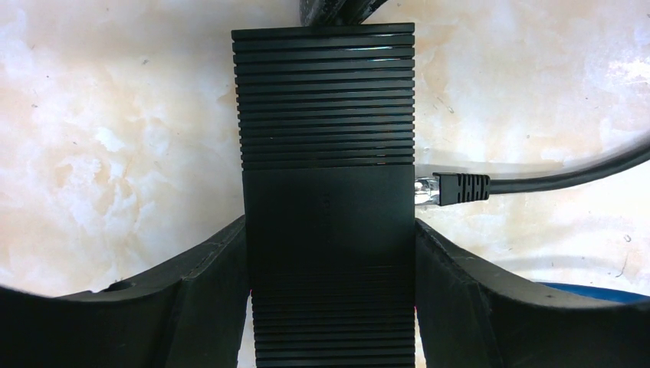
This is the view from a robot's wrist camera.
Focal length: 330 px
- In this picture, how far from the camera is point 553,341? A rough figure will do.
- Approximately 0.05m
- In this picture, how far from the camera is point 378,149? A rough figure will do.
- Approximately 0.13m
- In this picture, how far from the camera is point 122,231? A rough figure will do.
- Approximately 0.15m
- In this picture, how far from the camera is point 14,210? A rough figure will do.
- Approximately 0.15m
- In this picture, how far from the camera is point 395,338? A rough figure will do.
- Approximately 0.13m
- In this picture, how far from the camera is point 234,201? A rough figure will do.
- Approximately 0.15m
